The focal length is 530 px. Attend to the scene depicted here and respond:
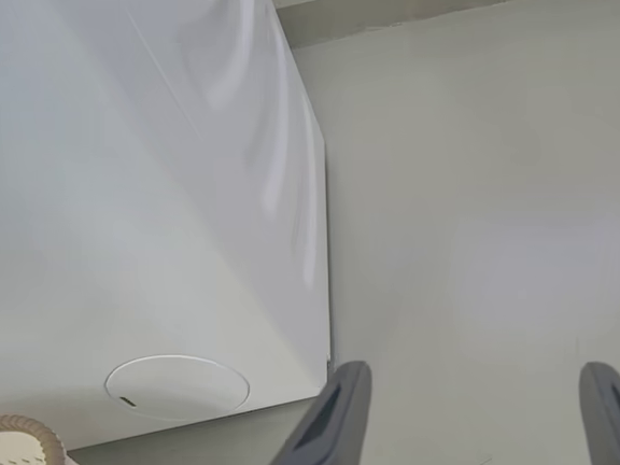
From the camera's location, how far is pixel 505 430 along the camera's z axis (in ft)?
1.37

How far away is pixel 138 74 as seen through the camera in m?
0.31

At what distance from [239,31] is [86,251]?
9.37 inches

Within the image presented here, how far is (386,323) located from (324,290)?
0.249 feet

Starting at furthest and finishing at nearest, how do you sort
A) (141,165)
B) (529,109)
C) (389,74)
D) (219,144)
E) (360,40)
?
(360,40), (389,74), (529,109), (219,144), (141,165)

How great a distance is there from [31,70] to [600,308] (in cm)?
46.1

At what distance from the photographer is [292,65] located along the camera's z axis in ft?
2.21

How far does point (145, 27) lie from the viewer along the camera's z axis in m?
0.33

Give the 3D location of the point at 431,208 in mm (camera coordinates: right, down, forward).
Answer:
(147, -31, 636)

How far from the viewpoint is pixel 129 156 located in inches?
12.20

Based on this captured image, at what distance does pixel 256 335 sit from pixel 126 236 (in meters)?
0.13

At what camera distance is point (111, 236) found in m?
0.35

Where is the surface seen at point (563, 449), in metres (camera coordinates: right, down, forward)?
(0.206, 0.180, 0.387)

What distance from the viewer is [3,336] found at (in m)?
0.42

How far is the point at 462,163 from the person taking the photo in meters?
0.67

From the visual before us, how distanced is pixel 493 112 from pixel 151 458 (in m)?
0.59

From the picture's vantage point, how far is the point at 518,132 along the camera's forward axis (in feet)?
2.22

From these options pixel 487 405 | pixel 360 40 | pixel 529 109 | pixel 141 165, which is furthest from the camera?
pixel 360 40

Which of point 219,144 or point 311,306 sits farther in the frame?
point 311,306

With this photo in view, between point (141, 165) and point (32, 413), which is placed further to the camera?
point (32, 413)

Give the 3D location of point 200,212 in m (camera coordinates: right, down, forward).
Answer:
(-0.061, -0.011, 0.341)

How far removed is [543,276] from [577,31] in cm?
50.1

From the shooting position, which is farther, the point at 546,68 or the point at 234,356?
the point at 546,68
